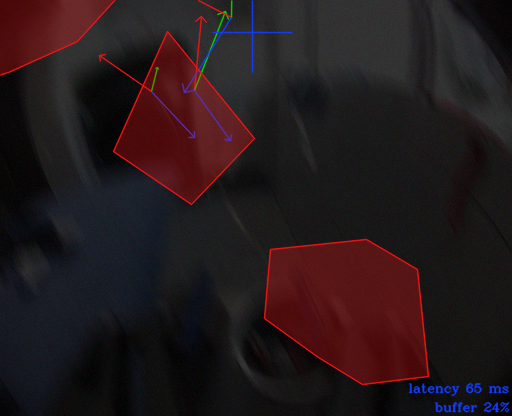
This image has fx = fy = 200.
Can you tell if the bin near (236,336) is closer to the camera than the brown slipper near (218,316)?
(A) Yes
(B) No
A
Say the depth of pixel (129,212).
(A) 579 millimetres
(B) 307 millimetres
B
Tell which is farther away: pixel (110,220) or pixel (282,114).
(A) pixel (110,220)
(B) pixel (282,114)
B
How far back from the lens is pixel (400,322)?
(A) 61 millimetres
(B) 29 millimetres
A
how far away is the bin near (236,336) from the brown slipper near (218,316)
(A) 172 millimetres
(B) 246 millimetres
B
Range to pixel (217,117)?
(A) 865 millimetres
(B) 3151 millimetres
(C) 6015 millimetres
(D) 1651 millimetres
A
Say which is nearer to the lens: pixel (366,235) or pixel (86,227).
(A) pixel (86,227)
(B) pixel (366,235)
A
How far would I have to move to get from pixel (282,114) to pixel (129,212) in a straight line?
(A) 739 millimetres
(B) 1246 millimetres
A
